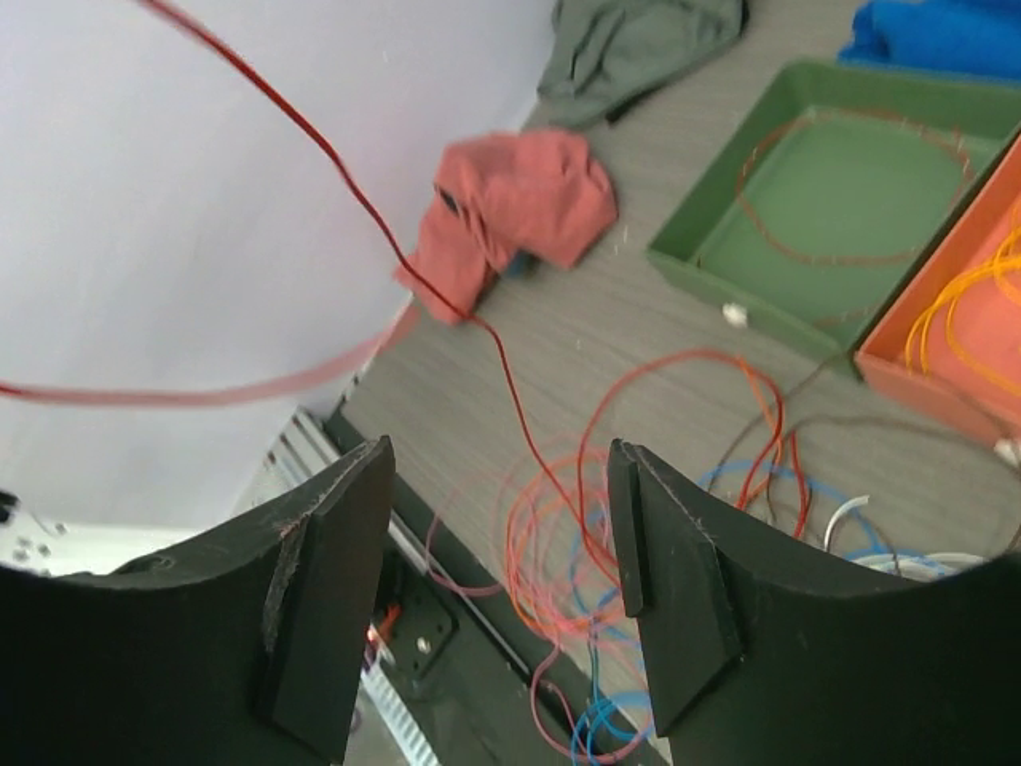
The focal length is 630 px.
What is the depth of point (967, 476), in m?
0.37
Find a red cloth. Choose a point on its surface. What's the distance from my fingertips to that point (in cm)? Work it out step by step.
Where the fingertips would meet: pixel (501, 457), depth ≈ 14.9 cm
Red cloth: pixel (533, 192), depth ≈ 60.6 cm
Ahead = object depth - fingertip depth = 60.6 - 14.9 = 45.7 cm
Right of the fingertips ≈ 2.3 cm
Down from the fingertips ≈ -20.2 cm
Distance = √(ahead² + right² + down²) = √(45.7² + 2.3² + (-20.2)²) = 50.0 cm
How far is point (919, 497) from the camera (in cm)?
38.3
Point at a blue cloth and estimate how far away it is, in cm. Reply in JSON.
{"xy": [937, 35], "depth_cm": 42.6}
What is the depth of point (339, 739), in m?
0.11
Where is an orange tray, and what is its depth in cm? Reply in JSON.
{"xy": [954, 394], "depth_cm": 33.1}
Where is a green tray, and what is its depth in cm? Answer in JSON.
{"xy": [852, 184], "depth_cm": 48.3}
